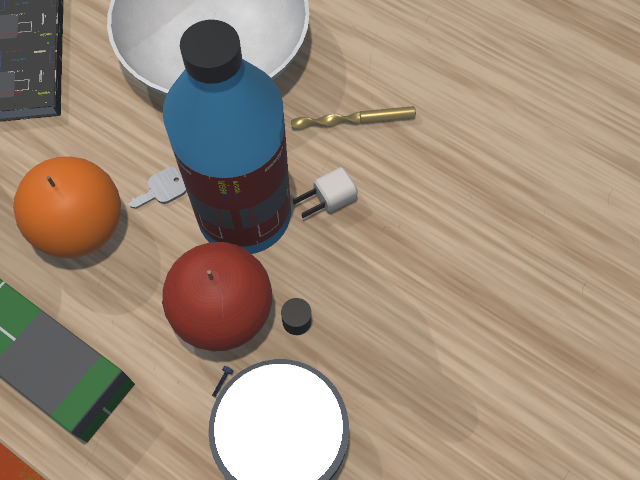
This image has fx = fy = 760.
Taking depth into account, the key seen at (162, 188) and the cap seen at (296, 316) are 6 inches apart.
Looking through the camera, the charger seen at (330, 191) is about 21 inches away.
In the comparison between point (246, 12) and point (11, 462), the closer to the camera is point (246, 12).
